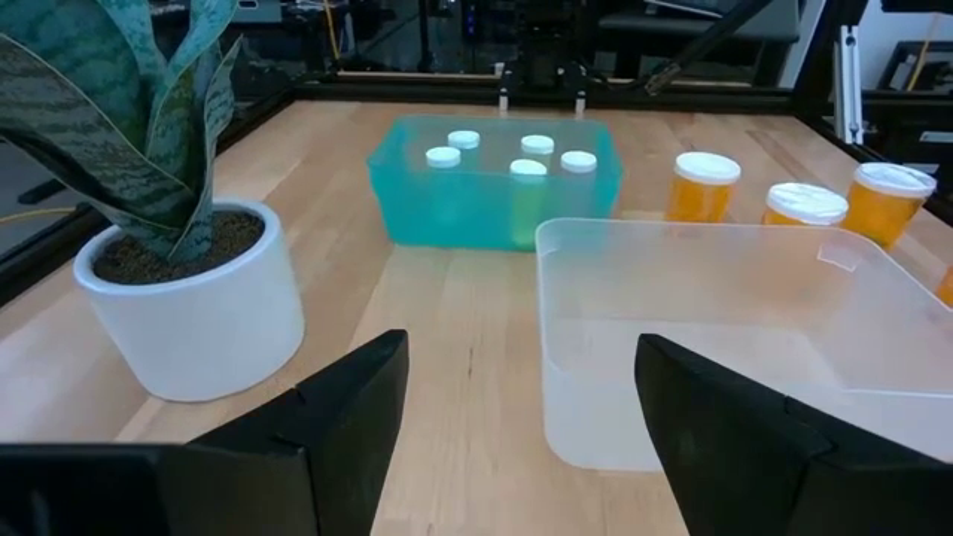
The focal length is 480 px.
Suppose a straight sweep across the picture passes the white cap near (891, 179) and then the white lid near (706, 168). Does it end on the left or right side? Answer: left
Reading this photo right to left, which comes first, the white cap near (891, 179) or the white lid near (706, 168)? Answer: the white cap
